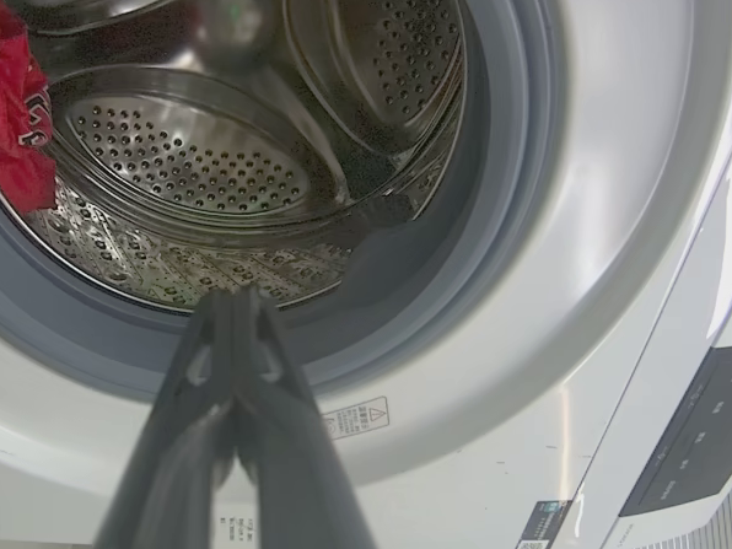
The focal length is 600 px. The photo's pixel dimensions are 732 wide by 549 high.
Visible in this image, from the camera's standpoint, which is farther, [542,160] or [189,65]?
[189,65]

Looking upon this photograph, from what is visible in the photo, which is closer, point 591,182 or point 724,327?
point 591,182

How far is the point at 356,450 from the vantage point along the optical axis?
0.417 meters

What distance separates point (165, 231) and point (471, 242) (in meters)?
0.470

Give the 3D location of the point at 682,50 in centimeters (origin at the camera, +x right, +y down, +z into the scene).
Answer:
(13.8, -9.9, 29.7)

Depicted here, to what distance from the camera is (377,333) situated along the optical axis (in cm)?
36.6

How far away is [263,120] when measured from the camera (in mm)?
682

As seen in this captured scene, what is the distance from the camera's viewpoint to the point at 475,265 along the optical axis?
1.133 ft

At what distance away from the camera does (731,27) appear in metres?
0.283

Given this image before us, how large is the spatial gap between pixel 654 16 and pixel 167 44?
1.572ft

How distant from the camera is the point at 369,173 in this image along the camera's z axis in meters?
0.733

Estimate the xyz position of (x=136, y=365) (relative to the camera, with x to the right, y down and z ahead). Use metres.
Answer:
(-0.144, 0.058, 0.367)

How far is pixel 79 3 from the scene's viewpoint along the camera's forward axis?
0.577 m

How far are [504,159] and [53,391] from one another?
11.96 inches

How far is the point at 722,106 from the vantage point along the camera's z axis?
0.301m

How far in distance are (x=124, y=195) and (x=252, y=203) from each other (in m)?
0.156

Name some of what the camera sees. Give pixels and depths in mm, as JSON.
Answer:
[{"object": "clothes", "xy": [4, 108], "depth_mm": 371}]

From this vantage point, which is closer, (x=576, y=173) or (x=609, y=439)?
(x=576, y=173)
